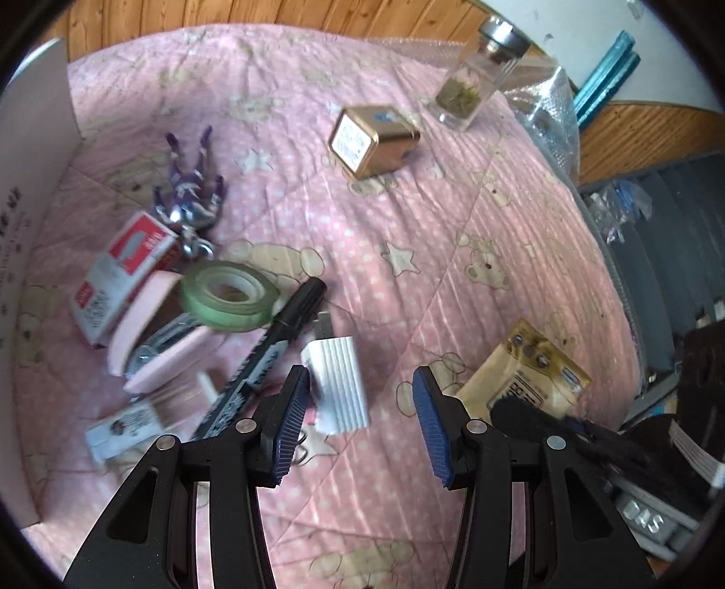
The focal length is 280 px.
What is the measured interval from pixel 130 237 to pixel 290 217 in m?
0.10

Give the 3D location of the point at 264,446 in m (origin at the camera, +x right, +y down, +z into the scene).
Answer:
(-0.027, 0.042, 0.070)

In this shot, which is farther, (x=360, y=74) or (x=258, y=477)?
(x=360, y=74)

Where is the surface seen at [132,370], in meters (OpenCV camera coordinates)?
(-0.099, 0.031, 0.090)

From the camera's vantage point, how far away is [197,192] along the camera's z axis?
14.2 cm

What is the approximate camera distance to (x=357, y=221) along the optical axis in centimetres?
18.6

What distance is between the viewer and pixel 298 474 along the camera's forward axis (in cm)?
11.7

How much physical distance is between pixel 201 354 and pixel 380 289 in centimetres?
11.0

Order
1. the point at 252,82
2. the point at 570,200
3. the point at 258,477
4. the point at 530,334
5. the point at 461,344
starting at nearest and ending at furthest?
the point at 258,477 → the point at 530,334 → the point at 461,344 → the point at 252,82 → the point at 570,200

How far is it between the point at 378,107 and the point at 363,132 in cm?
3.8

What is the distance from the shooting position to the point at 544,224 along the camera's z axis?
1.029 ft

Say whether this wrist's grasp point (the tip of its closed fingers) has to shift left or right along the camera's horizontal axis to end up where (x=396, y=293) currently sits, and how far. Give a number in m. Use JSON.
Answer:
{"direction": "right", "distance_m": 0.024}

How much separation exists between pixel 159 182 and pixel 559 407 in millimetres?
272

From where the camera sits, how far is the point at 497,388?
119mm

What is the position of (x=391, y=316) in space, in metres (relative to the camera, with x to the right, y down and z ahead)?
(0.020, 0.010, 0.170)

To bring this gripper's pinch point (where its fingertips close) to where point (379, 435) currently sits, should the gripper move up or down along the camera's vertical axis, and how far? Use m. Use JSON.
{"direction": "down", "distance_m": 0.038}

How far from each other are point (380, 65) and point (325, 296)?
43.6 cm

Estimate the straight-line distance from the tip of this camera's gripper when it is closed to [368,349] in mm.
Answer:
27

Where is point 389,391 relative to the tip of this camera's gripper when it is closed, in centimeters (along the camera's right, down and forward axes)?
(1.8, 1.6, 2.1)

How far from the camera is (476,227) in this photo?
0.24m

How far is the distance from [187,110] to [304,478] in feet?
0.98

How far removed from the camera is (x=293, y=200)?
176mm

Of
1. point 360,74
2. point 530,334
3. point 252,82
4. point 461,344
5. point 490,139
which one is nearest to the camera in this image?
point 530,334

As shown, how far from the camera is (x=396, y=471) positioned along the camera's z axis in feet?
0.44

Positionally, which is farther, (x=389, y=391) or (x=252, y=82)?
(x=252, y=82)

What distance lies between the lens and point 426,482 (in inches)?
5.32

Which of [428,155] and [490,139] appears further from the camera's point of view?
[490,139]
